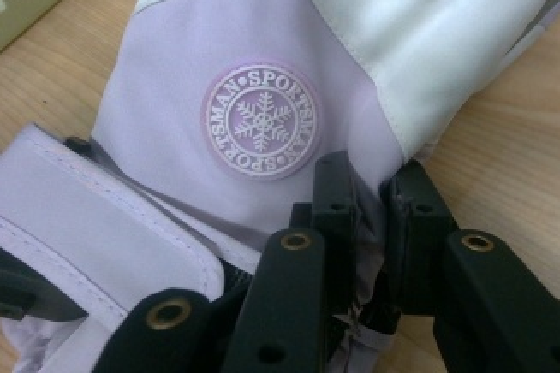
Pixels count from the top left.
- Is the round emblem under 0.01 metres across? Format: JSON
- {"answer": false}
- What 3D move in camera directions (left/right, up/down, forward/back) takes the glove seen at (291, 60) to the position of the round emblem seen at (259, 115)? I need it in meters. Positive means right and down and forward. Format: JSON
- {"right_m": -0.008, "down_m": 0.013, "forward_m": 0.002}
